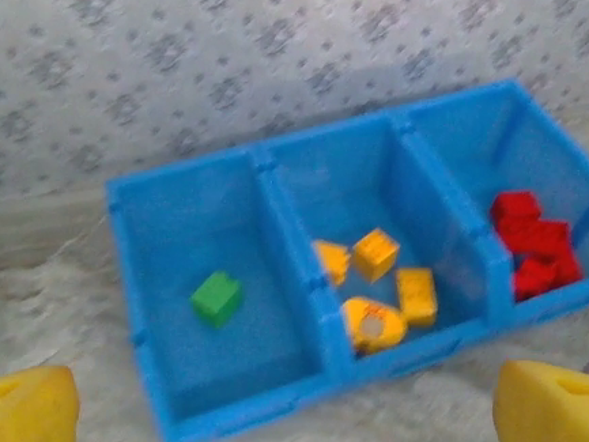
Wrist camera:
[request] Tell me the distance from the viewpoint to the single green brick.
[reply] 517 millimetres.
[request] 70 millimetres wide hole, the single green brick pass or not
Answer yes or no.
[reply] Yes.
